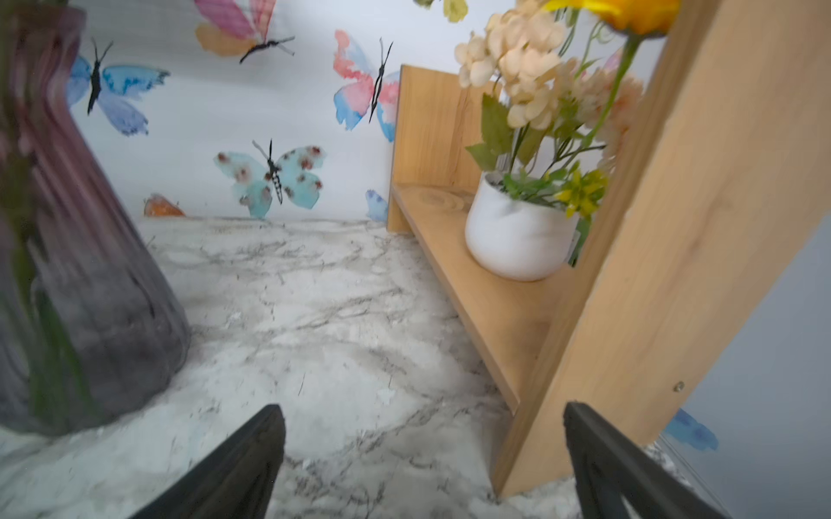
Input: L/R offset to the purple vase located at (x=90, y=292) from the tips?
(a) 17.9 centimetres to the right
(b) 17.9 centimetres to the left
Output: b
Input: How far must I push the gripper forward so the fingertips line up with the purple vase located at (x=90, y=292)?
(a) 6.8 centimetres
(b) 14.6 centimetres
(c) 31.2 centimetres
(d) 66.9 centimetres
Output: a
